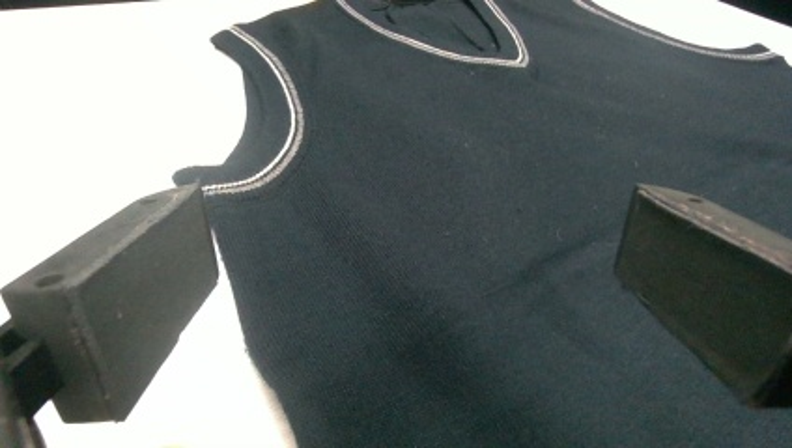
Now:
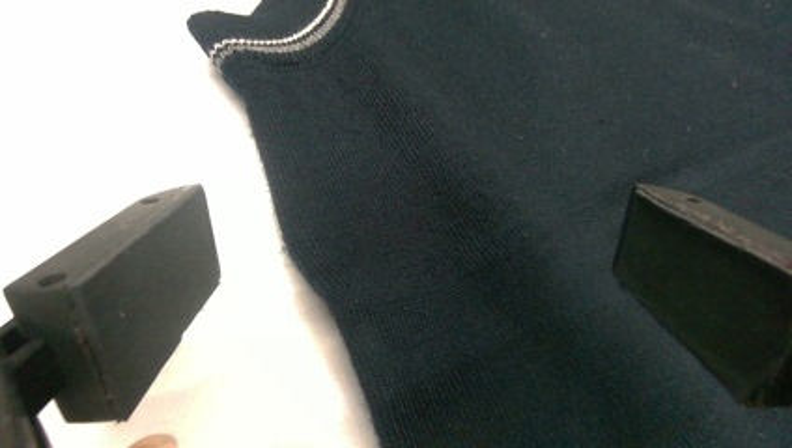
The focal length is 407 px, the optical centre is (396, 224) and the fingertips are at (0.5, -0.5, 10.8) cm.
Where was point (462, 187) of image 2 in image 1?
[392, 282]
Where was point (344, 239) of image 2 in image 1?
[294, 337]
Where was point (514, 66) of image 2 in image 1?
[442, 174]
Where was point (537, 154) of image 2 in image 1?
[461, 245]
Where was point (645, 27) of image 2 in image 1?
[557, 126]
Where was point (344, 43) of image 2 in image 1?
[298, 175]
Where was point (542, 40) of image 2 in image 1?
[466, 149]
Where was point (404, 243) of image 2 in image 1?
[346, 335]
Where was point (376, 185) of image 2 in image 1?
[323, 288]
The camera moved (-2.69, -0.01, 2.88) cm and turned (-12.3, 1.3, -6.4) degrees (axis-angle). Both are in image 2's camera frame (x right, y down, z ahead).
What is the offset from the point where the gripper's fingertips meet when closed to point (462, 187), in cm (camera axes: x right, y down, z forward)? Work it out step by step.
Match in image 1: (392, 282)
Lens distortion: small
Without the rotation = (392, 282) rotated by (12.3, -1.3, 6.4) degrees = (381, 193)
Parallax in x = 381 - 462 = -81 px
Pixels from centre = 381 - 396 = -15 px
Depth = (focal length * move right - pixels from centre * move ahead) / parallax = (407 * (-2.69) - (-15) * 2.88) / (-81) = (-1094.83 - (-43.2)) / (-81) = -1051.63 / (-81) = 13.0 cm
Right of the camera = (x - centre x) * depth / focal length = (462 - 396) * 13.0 / 407 = 2.1 cm
Down from the camera = (y - centre y) * depth / focal length = (187 - 224) * 13.0 / 407 = -1.2 cm
Offset = (right, down, depth) - fingertips = (2.1, -1.2, 13.0) - (0.5, -0.5, 10.8) = (1.6, -0.7, 2.2) cm
If I closed now, would that point be between the fingertips? no
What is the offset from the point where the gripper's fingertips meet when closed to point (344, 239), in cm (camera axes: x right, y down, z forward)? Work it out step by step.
Match in image 1: (294, 337)
Lens distortion: small
Without the rotation = (294, 337) rotated by (12.3, -1.3, 6.4) degrees = (281, 235)
Parallax in x = 281 - 344 = -63 px
Pixels from centre = 281 - 396 = -115 px
Depth = (focal length * move right - pixels from centre * move ahead) / parallax = (407 * (-2.69) - (-115) * 2.88) / (-63) = (-1094.83 - (-331.2)) / (-63) = -763.63 / (-63) = 12.1 cm
Right of the camera = (x - centre x) * depth / focal length = (344 - 396) * 12.1 / 407 = -1.5 cm
Down from the camera = (y - centre y) * depth / focal length = (239 - 224) * 12.1 / 407 = 0.4 cm
Offset = (right, down, depth) - fingertips = (-1.5, 0.4, 12.1) - (0.5, -0.5, 10.8) = (-2.0, 0.9, 1.3) cm
If I closed now, would that point be between the fingertips? maybe
